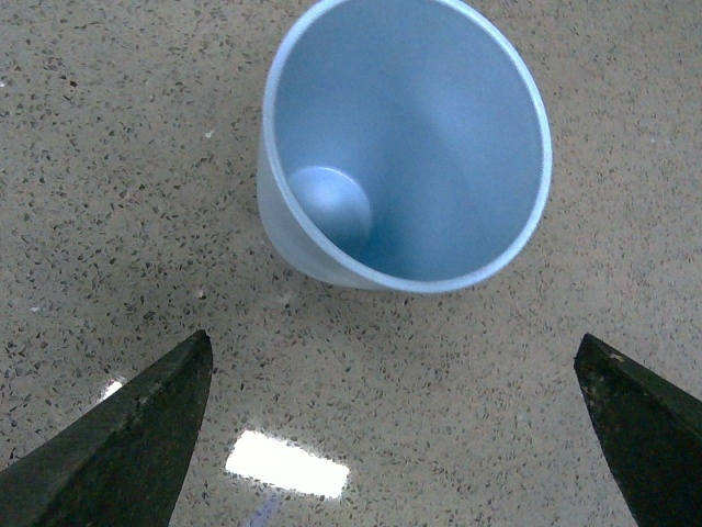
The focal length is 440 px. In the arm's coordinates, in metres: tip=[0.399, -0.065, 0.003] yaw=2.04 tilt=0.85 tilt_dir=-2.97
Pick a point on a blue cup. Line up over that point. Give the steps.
Blue cup: pixel (406, 153)
Where the gripper would land: (292, 377)
Offset right in the image ~ 0.029 m
Offset up in the image ~ 0.086 m
Image right, in the arm's axes = (cos(yaw), sin(yaw)) = (cos(2.04), sin(2.04)) = (-0.452, 0.892)
Image up, in the arm's axes = (-sin(yaw), cos(yaw)) = (-0.892, -0.452)
Move = offset right * image right + offset up * image up = 0.029 * (-0.452, 0.892) + 0.086 * (-0.892, -0.452) = (-0.090, -0.013) m
Target = tip + move = (0.399, -0.065) + (-0.090, -0.013) = (0.309, -0.078) m
Length of the move = sqrt((-0.090)**2 + (-0.013)**2) = 0.091 m
Lined up before the move (within 0.02 m)? 0.091 >= 0.02, so no
